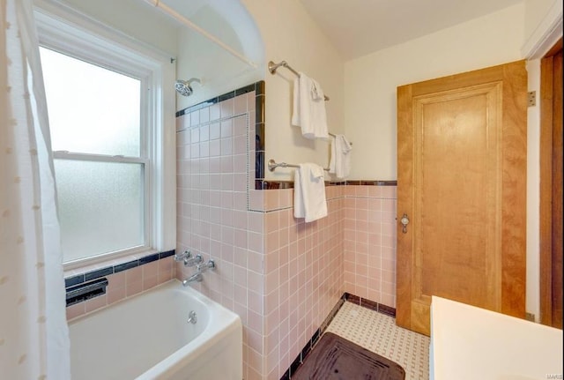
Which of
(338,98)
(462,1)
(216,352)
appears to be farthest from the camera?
(338,98)

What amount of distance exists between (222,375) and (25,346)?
2.92 ft

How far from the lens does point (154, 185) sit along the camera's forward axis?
1.68 metres

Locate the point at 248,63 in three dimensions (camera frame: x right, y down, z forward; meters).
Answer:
(-0.19, -0.70, 1.22)

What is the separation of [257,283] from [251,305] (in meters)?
0.15

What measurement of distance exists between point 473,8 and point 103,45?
2.44 meters

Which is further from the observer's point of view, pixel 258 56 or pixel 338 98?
pixel 338 98

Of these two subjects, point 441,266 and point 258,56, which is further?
point 441,266

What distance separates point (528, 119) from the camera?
1331mm

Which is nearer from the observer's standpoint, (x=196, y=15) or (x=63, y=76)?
(x=63, y=76)

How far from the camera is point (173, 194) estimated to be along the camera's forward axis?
1.71 metres

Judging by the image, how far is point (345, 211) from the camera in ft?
7.11

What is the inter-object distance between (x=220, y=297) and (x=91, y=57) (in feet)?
5.63

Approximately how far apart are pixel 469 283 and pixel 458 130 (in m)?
1.09

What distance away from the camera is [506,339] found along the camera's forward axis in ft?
2.50

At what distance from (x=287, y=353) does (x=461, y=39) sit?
253 centimetres

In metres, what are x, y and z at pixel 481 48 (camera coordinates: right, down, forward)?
(1.44, -1.02, 1.58)

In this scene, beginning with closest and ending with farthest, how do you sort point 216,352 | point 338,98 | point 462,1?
point 216,352 < point 462,1 < point 338,98

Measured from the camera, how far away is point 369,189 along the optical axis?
203 centimetres

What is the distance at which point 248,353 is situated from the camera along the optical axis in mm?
1280

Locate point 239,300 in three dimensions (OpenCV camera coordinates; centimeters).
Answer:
(-26, 66, 132)

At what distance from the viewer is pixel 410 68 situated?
1.85 metres

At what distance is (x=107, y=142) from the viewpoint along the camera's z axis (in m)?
1.46
